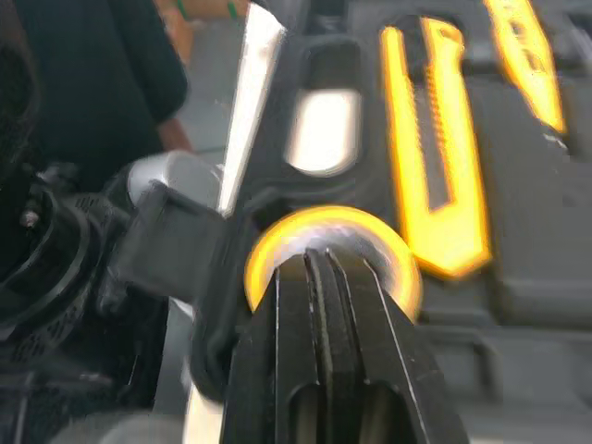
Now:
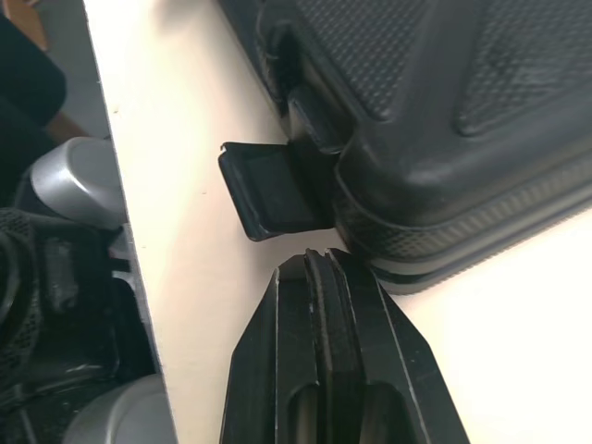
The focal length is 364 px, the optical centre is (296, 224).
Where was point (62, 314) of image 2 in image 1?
[101, 316]
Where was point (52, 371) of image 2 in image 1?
[67, 370]
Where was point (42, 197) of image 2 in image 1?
[131, 194]
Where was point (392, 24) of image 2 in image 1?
out of view
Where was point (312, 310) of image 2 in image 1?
on the gripper
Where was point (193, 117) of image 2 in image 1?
hidden
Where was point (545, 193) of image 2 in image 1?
out of view
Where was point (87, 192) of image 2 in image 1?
hidden
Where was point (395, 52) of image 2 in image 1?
out of view
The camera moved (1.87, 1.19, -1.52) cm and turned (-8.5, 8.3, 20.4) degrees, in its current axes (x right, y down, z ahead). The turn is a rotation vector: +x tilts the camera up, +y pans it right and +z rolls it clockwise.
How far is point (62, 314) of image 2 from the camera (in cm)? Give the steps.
Same point in image 1: (101, 316)
Lens distortion: small
Without the rotation = (101, 316) rotated by (8.5, -8.3, -20.4) degrees = (77, 340)
Disparity in y = 340 − 314 = 26 px
Pixels from centre = 340 − 224 = 116 px
Depth = (focal length × move down − pixels from centre × move ahead) ÷ disparity = (364 × 1.19 − 116 × (-1.52)) ÷ 26 = (433.16 − (-176.32)) ÷ 26 = 609.48 ÷ 26 = 23.4 cm
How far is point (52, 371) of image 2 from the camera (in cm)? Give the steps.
Same point in image 1: (67, 370)
Lens distortion: small
Without the rotation = (67, 370) rotated by (8.5, -8.3, -20.4) degrees = (66, 402)
Disparity in y = 402 − 371 = 31 px
Pixels from centre = 402 − 224 = 178 px
Depth = (focal length × move down − pixels from centre × move ahead) ÷ disparity = (364 × 1.19 − 178 × (-1.52)) ÷ 31 = (433.16 − (-270.56)) ÷ 31 = 703.72 ÷ 31 = 22.7 cm
